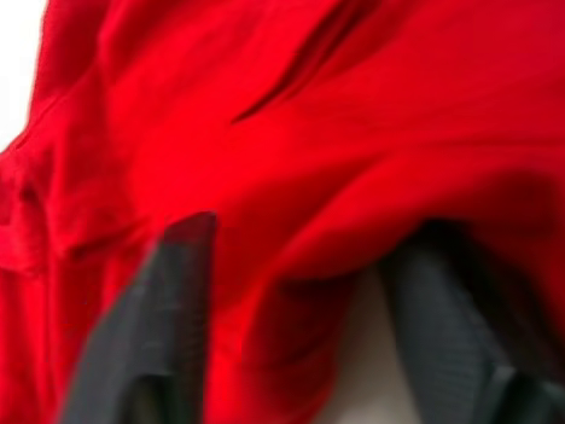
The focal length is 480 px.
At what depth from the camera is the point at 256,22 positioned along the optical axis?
0.127 meters

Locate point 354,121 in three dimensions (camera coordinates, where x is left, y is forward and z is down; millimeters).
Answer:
(-14, 97, -18)

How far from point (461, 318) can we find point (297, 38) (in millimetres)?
76

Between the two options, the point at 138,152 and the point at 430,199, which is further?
the point at 138,152

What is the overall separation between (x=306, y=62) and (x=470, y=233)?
0.059 meters

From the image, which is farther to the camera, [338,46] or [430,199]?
[338,46]

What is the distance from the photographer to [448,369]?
0.067 meters

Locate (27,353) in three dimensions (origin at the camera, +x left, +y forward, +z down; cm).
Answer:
(10.7, 19.3, 6.0)

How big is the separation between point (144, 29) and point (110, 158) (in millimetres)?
45

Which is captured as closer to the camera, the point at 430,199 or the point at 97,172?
the point at 430,199

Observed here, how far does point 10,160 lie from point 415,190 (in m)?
0.167

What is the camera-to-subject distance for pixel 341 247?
75mm

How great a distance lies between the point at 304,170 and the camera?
0.092 metres

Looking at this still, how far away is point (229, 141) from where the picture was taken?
12.7cm

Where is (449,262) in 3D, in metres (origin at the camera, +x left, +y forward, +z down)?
(-0.023, 0.069, 0.007)

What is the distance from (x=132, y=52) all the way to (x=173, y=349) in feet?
0.425

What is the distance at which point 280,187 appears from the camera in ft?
0.304

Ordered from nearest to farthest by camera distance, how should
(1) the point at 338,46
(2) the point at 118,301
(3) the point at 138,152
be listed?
(2) the point at 118,301, (1) the point at 338,46, (3) the point at 138,152

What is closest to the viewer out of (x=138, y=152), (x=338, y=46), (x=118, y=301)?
(x=118, y=301)

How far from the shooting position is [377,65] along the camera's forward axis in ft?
0.329

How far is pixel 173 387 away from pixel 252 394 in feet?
0.135

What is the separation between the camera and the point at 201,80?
0.463 ft

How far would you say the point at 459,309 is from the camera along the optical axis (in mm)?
64
